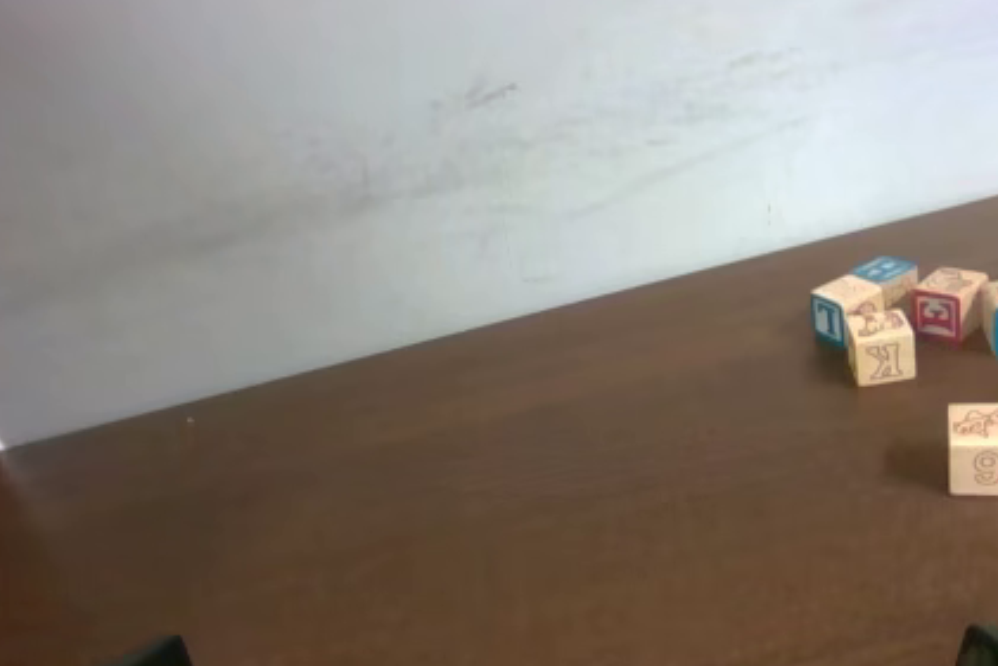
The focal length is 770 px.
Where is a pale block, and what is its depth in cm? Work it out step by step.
Position in the image: (987, 430)
Edges: (989, 404), (989, 494)
Apparent size = 494 − 404 = 90 px
Physical size ≈ 3.8 cm
Distance = focal length × physical size ÷ apparent size = 770 × 3.8 ÷ 90 = 32.5 cm
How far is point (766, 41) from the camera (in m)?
0.546
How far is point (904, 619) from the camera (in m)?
0.286
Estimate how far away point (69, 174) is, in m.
0.582
